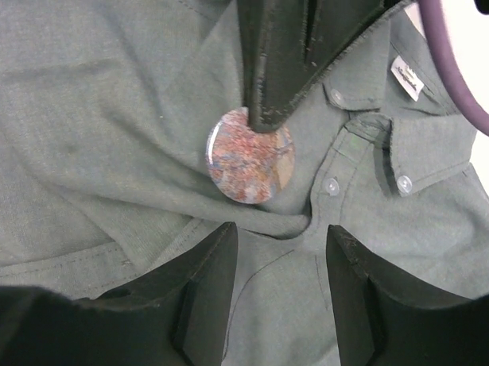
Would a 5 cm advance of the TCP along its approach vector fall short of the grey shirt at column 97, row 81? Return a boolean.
True
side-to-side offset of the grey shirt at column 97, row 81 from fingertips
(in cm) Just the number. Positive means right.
-10.1
